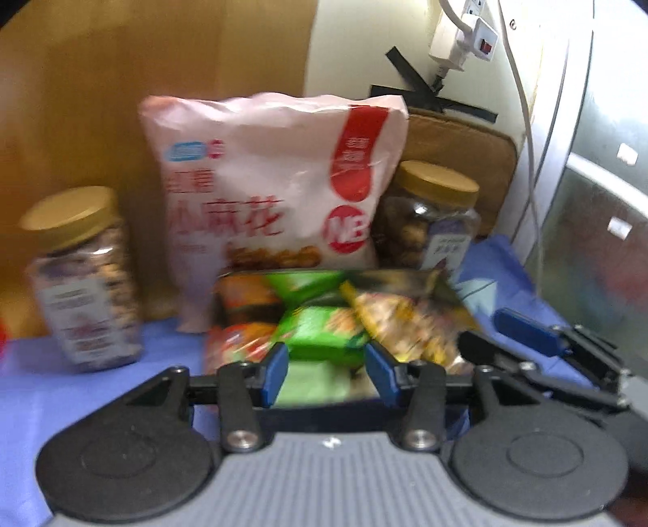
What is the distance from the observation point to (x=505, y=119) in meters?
0.379

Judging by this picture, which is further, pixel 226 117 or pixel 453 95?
pixel 453 95

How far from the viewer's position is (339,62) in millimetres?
254

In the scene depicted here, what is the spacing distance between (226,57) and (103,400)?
0.328 meters

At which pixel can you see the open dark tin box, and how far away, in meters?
(421, 280), 0.276 meters

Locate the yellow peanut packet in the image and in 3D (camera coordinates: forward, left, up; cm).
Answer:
(405, 324), at (22.3, -5.6, -3.5)

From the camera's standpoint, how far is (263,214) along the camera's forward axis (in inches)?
9.27

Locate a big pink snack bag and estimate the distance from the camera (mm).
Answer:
(276, 195), 235 mm

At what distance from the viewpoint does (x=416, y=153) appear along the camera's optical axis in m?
0.328

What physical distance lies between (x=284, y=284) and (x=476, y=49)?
0.321 meters

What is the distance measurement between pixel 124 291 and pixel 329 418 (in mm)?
201

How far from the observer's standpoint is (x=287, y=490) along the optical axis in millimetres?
46

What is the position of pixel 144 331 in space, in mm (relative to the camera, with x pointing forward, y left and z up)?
(280, 203, -58)

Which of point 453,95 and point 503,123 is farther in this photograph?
point 503,123

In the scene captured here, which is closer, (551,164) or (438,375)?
(438,375)

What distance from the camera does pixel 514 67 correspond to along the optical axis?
0.204m

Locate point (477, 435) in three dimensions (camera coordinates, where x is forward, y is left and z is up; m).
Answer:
(0.058, -0.034, -0.037)

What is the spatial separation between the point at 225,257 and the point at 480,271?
1.207 ft

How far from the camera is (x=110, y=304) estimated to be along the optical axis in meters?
0.204

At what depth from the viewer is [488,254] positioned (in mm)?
466
